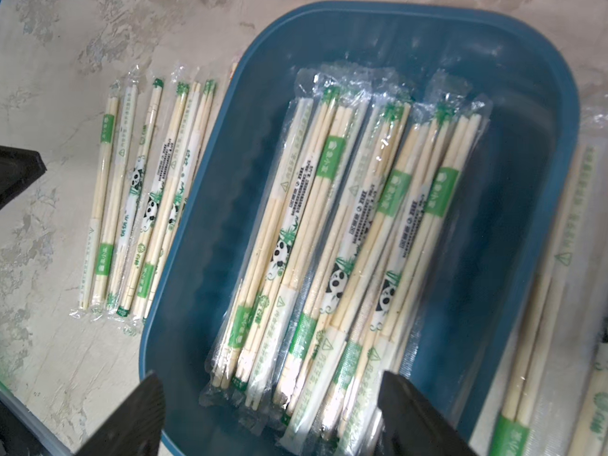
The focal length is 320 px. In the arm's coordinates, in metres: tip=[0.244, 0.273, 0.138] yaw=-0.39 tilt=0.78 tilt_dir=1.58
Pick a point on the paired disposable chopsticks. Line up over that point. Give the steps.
Paired disposable chopsticks: pixel (340, 242)
Going straight down, the gripper lands at: (339, 352)
Offset right in the picture ≈ 0.003 m
Offset up in the picture ≈ 0.063 m
Picture right, in the arm's axes = (cos(yaw), sin(yaw)) = (cos(-0.39), sin(-0.39)) = (0.925, -0.380)
Picture up, in the arm's axes = (-sin(yaw), cos(yaw)) = (0.380, 0.925)
Move = offset right × picture right + offset up × picture up = 0.003 × (0.925, -0.380) + 0.063 × (0.380, 0.925) = (0.027, 0.057) m
New position = tip + move = (0.244, 0.273) + (0.027, 0.057) = (0.271, 0.330) m
Distance to move = √(0.027² + 0.057²) = 0.063 m
Already lined up (within 0.02 m)? 0.063 ≥ 0.02, so no
